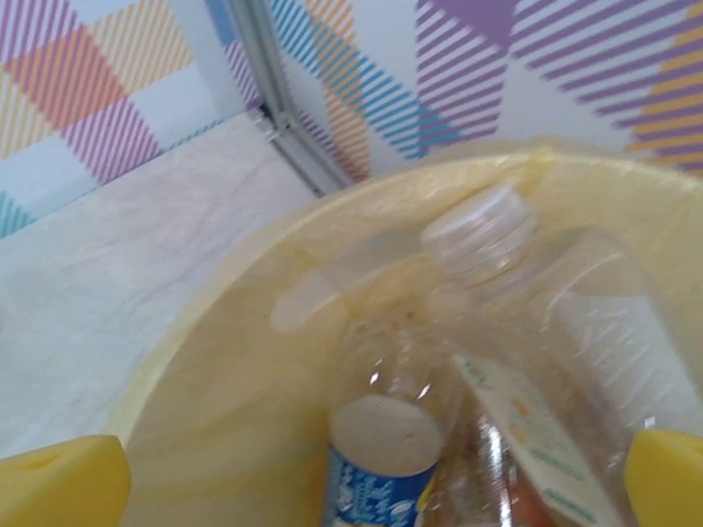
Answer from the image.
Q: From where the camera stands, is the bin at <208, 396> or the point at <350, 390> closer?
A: The bin at <208, 396>
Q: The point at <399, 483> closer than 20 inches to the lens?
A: Yes
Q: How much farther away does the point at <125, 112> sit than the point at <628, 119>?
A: Around 14.0 inches
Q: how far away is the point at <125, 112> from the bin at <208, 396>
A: Around 20.9 inches
